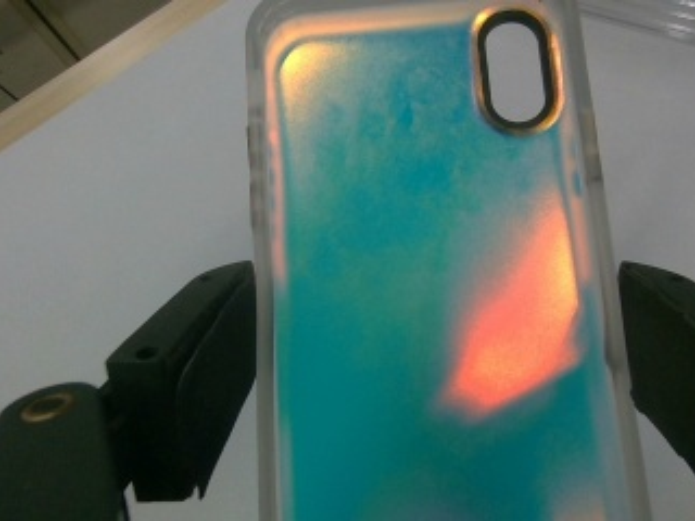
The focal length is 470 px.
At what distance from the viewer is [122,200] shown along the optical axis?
264 millimetres

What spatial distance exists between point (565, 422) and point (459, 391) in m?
0.019

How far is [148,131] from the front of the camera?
291 millimetres

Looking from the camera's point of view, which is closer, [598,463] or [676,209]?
[598,463]

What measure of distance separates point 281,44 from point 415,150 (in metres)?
0.035

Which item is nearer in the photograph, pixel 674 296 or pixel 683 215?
pixel 674 296

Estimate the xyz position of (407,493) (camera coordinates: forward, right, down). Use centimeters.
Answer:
(8.1, 1.0, 4.1)

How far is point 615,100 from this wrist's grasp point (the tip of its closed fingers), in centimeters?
16.9

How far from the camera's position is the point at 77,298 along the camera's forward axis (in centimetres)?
23.4

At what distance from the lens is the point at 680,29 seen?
220 millimetres

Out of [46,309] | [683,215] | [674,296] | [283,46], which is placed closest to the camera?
[674,296]

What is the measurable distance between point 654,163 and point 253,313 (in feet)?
0.607

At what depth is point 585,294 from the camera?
0.083m

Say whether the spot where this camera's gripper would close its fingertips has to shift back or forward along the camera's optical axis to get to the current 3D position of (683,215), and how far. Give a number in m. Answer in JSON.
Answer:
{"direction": "forward", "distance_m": 0.061}

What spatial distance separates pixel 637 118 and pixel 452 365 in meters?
0.185

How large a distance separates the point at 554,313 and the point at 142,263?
0.671 ft

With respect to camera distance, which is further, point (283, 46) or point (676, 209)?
point (676, 209)

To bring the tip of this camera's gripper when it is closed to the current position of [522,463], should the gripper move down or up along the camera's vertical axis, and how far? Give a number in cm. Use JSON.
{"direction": "down", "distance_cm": 2.8}

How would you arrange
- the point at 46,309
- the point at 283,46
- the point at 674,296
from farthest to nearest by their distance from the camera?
the point at 46,309 > the point at 283,46 > the point at 674,296

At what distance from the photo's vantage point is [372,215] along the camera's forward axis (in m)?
0.090

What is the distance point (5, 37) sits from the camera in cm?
117.8

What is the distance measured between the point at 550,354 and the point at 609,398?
0.013 meters

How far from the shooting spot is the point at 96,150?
0.964 ft

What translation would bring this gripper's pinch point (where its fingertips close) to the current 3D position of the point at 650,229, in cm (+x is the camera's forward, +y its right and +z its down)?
(6.2, 9.9, -2.0)

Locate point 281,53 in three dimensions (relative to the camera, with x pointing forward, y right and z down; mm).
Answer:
(97, -13, -42)

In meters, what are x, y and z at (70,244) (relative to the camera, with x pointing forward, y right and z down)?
(0.256, -0.142, -0.008)

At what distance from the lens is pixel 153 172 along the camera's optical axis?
0.884ft
